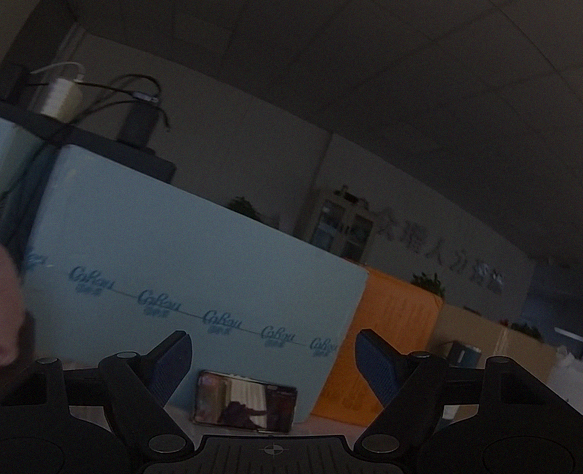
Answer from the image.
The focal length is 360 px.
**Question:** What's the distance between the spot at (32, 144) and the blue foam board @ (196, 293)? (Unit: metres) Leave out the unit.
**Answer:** 0.29

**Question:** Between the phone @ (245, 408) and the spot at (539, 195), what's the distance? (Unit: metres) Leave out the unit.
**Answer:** 4.11

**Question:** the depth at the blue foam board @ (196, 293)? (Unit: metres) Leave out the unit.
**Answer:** 0.43

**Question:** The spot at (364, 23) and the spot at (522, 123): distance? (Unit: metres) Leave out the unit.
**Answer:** 1.48

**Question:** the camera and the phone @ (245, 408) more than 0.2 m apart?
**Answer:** Yes.

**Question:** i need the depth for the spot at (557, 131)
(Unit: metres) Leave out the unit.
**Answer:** 2.21

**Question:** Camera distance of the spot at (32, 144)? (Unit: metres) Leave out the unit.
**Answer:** 0.36

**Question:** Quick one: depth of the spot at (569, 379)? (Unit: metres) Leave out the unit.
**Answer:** 0.71

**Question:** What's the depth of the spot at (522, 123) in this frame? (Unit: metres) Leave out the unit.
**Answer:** 2.39

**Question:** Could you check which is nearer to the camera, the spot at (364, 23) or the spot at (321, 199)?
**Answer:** spot at (364, 23)

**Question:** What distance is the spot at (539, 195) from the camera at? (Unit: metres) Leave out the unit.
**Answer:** 3.35

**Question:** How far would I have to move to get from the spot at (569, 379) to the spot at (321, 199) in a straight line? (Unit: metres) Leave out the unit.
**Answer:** 3.41

